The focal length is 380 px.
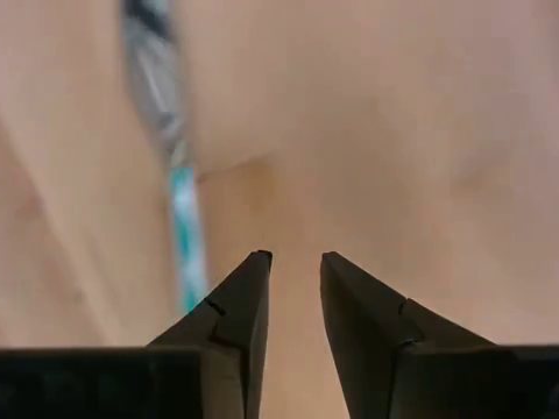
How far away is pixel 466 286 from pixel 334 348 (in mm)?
60

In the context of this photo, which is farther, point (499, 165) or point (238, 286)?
point (499, 165)

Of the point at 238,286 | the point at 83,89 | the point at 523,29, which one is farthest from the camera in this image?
the point at 83,89

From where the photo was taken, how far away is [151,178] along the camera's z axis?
138 millimetres

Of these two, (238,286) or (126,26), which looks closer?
(238,286)

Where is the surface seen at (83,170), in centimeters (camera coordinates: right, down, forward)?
(-7.5, -1.5, 14.2)

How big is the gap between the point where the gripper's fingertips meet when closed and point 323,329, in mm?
39

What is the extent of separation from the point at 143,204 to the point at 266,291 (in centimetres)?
7.6

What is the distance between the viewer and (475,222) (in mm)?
125

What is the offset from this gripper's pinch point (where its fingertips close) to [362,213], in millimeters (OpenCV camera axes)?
(21, -17, 20)

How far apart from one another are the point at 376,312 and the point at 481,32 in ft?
0.316

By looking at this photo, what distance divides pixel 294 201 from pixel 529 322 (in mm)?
88

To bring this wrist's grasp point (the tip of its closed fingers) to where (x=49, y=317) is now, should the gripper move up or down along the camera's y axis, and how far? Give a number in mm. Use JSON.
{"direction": "down", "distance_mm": 27}

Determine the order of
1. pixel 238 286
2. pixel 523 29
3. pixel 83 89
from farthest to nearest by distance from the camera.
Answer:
pixel 83 89
pixel 523 29
pixel 238 286

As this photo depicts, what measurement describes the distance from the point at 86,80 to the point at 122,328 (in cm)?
9.7

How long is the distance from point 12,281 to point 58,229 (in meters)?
0.034

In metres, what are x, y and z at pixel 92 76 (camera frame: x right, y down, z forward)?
(-0.069, -0.049, 0.136)

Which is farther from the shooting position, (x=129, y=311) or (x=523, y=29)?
(x=129, y=311)

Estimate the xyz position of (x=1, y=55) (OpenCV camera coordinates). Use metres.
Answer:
(-0.106, -0.059, 0.140)

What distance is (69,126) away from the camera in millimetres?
140

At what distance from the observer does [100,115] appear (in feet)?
0.452

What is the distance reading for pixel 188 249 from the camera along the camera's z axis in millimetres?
135

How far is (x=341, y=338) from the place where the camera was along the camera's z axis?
0.088 m

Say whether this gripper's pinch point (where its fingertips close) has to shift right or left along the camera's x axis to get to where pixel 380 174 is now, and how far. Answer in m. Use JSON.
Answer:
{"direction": "right", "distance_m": 0.026}

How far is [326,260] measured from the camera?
10.2 centimetres

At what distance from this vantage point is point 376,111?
0.124 m

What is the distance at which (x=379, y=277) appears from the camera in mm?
132
